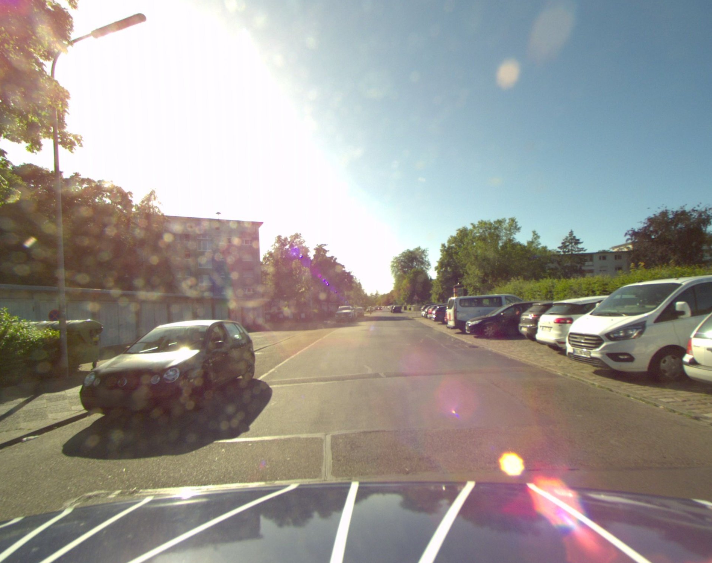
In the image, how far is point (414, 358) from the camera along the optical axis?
34.5 feet

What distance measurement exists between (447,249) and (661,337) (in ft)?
226

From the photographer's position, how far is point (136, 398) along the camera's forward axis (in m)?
4.66

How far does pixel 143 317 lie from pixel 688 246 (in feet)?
303

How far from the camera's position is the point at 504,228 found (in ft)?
114

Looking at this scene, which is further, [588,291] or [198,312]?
[198,312]

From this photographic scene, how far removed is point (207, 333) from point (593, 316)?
845 centimetres

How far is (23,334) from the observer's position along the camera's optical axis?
24.9 feet

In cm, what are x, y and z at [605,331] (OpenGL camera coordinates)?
(497, -102, -678)

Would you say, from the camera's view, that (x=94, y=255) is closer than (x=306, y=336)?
No

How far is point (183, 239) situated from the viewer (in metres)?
53.2

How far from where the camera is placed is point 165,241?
47.4 meters

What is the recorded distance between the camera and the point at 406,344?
1423 cm

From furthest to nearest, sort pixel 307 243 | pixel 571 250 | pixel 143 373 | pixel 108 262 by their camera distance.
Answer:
1. pixel 571 250
2. pixel 307 243
3. pixel 108 262
4. pixel 143 373

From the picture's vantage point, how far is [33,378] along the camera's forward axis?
25.5 feet

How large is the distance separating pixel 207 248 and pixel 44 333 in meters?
54.4

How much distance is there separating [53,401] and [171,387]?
13.2 feet

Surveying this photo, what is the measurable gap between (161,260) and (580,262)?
8071cm

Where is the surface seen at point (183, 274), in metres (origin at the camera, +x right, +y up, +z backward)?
(-26.43, 0.86, -52.71)

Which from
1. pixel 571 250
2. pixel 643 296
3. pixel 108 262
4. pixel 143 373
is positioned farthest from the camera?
pixel 571 250

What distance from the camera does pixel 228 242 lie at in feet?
185

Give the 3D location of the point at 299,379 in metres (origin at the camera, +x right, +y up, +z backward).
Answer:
(-1.39, -2.41, -8.23)

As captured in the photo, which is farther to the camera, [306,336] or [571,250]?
[571,250]
